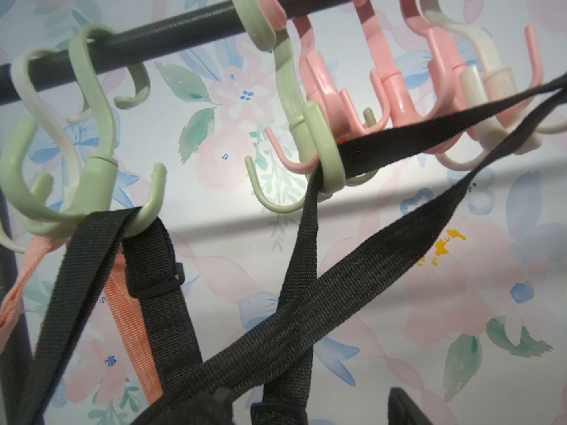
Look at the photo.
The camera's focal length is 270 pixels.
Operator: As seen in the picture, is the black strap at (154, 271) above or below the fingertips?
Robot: Above.
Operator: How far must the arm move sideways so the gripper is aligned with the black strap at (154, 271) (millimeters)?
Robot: Left 86mm.
